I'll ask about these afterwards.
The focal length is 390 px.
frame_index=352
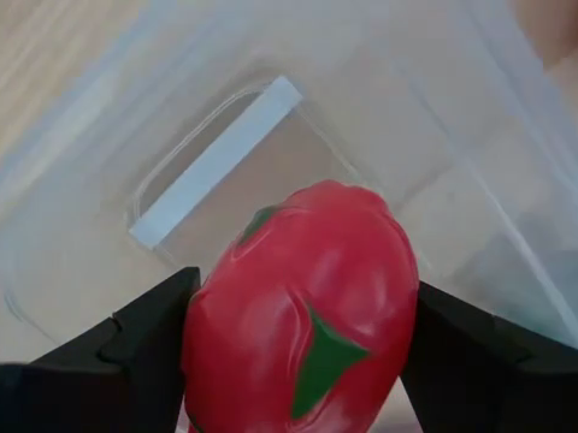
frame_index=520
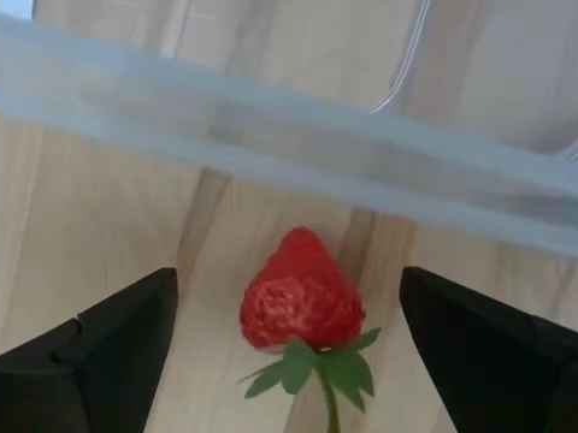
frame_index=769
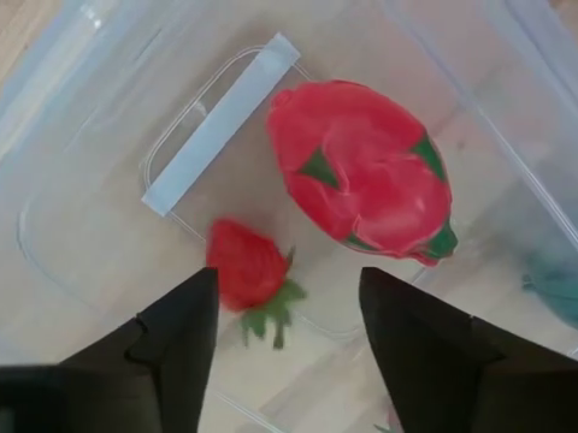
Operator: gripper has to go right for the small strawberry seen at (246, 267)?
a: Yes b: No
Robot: b
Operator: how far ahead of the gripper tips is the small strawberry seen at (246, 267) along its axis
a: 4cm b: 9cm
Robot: a
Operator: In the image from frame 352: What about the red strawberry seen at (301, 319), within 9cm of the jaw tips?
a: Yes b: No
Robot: a
